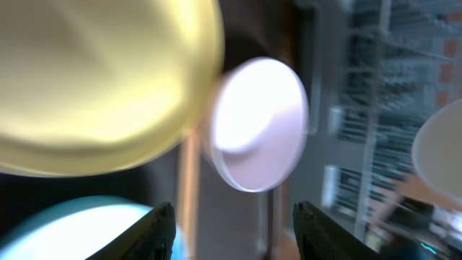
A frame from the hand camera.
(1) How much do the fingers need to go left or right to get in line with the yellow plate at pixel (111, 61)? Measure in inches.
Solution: 3.4 inches left
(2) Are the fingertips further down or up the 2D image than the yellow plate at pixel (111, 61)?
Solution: down
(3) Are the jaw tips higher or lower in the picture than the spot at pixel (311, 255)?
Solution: higher
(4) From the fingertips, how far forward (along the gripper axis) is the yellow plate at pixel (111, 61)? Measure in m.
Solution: 0.099 metres
